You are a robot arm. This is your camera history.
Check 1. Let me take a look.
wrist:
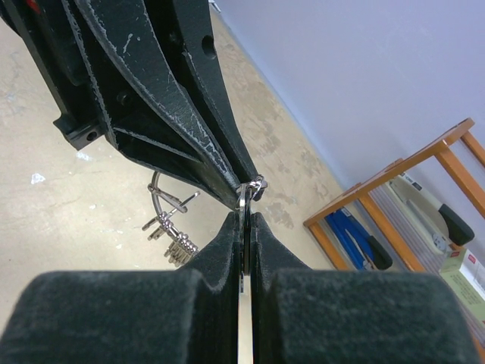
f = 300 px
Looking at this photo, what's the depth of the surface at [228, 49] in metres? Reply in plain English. The camera sees the surface at [228, 49] at a depth of 0.733 m.
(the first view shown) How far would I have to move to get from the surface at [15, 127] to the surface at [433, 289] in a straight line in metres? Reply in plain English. The real-world distance between the surface at [15, 127] and the surface at [433, 289] is approximately 0.559 m.
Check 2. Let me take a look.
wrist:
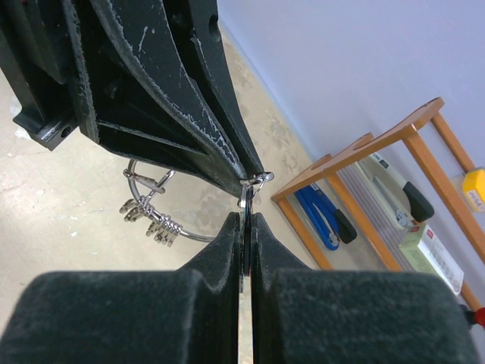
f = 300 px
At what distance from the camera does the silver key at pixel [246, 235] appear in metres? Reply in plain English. Looking through the camera, the silver key at pixel [246, 235] is about 0.110 m away.
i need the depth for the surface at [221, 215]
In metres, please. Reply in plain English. Looking through the camera, the surface at [221, 215] is about 0.520 m away.
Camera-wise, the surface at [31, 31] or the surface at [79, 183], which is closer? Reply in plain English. In the depth comparison of the surface at [31, 31] and the surface at [79, 183], the closer one is the surface at [31, 31].
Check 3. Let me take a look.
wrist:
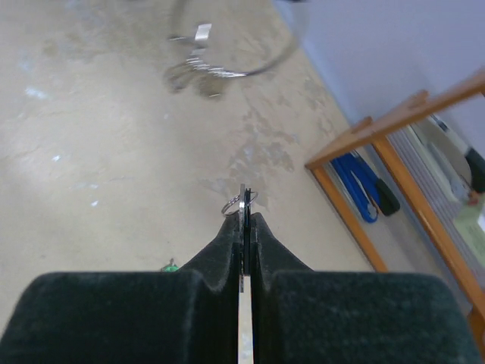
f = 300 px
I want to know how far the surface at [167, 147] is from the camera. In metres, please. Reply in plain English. The distance between the lens and the surface at [167, 147] is 0.427 m.
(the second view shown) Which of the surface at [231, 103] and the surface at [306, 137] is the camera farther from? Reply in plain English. Given the surface at [231, 103] and the surface at [306, 137], the farther one from the lens is the surface at [306, 137].
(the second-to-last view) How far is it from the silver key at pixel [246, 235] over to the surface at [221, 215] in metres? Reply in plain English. A straight line from the silver key at pixel [246, 235] to the surface at [221, 215] would be 0.414 m long.
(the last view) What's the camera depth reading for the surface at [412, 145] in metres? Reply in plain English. The distance from the camera to the surface at [412, 145] comes out to 0.423 m.
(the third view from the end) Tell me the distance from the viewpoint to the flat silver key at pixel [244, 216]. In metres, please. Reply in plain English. The z-distance from the camera to the flat silver key at pixel [244, 216] is 0.133 m.
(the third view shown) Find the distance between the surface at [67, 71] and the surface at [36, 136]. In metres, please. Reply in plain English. The surface at [67, 71] and the surface at [36, 136] are 0.099 m apart.
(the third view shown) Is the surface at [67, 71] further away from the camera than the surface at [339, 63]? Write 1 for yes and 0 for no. 0
